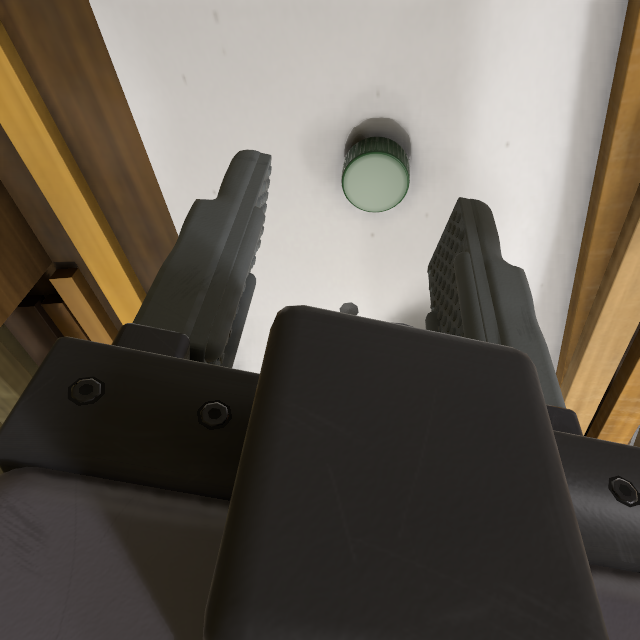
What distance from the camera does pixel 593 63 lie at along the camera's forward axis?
203mm

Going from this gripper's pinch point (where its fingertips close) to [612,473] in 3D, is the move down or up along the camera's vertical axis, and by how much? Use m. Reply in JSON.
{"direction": "down", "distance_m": 0.056}

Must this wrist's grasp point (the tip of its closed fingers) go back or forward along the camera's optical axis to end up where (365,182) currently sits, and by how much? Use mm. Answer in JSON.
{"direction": "forward", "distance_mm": 78}

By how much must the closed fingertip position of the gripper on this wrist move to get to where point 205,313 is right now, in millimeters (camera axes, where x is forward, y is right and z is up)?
(-58, -33, -31)

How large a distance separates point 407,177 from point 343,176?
2.9cm

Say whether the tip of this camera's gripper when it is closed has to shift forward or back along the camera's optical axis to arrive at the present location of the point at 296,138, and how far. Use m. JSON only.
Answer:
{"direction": "forward", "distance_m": 0.083}

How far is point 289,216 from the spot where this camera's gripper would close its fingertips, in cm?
12.0

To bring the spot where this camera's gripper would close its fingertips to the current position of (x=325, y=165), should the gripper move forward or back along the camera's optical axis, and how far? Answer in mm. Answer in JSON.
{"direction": "forward", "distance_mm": 91}

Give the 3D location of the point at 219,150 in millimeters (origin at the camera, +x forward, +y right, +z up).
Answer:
(246, -50, 84)

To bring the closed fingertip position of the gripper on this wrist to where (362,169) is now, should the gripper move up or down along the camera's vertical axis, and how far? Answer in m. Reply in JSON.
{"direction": "up", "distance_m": 0.036}

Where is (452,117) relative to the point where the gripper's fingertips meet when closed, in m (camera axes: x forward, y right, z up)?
(0.069, 0.048, 0.058)

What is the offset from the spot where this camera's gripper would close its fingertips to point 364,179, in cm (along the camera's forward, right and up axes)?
(7.7, 1.0, 3.3)

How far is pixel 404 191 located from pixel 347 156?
0.032 metres

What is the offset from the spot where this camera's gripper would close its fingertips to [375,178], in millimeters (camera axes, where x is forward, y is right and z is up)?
(76, 15, 33)

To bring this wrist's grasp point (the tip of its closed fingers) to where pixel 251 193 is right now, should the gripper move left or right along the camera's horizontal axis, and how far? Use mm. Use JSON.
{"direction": "left", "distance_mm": 28}

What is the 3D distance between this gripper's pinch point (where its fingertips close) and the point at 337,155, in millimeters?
99

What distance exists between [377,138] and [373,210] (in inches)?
1.30

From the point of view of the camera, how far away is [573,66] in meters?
0.204

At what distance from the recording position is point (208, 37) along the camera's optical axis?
0.211 metres

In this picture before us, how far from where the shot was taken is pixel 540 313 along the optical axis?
297 mm
